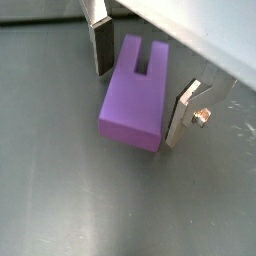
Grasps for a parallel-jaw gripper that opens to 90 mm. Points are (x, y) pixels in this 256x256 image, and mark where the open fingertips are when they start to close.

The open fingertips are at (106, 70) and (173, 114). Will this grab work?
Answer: Yes

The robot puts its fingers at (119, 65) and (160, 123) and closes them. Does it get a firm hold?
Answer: No

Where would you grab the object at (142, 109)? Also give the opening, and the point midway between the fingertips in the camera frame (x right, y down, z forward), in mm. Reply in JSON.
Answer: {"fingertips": [[103, 82], [173, 100]], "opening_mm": 74, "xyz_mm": [13, -30, 164]}

